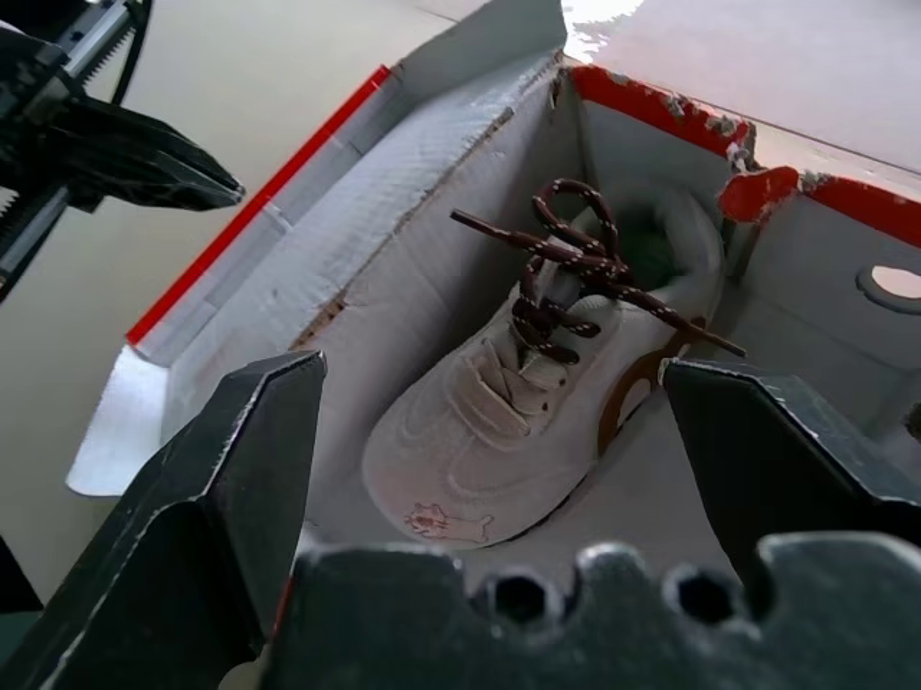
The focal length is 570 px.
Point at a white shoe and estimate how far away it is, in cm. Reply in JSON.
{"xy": [491, 439], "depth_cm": 18.6}
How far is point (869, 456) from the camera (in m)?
0.062
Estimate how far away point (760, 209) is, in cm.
16.3
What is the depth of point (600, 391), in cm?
17.7
